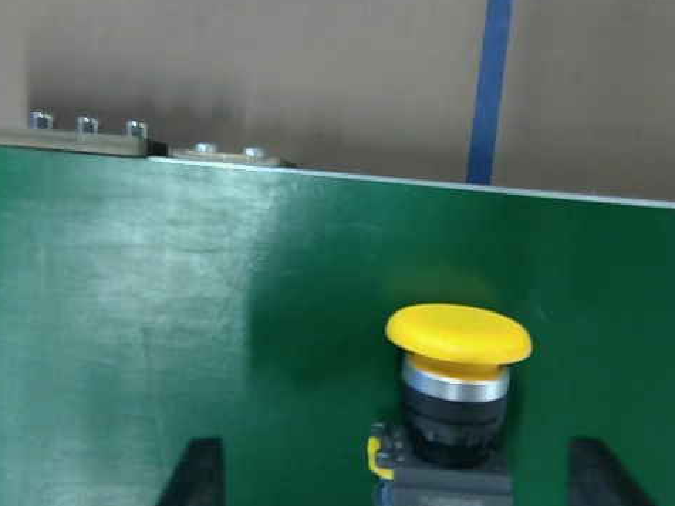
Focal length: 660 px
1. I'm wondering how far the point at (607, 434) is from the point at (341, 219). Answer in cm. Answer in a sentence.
The estimated distance from the point at (607, 434) to the point at (341, 219) is 10.7 cm.
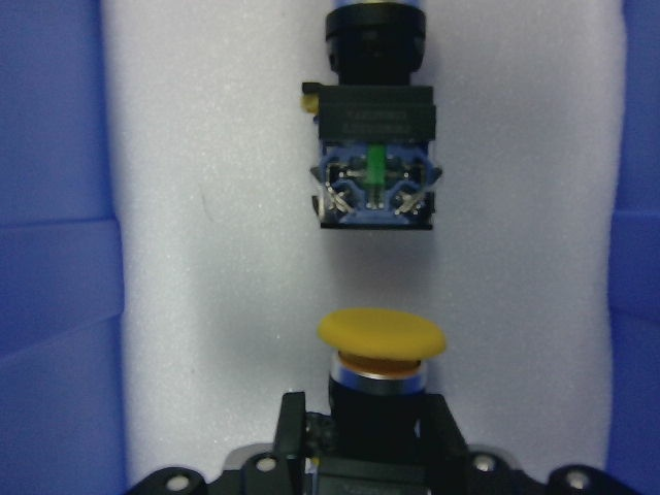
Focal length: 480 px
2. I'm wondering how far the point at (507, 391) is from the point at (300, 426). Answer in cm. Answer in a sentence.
The estimated distance from the point at (507, 391) to the point at (300, 426) is 7.9 cm.
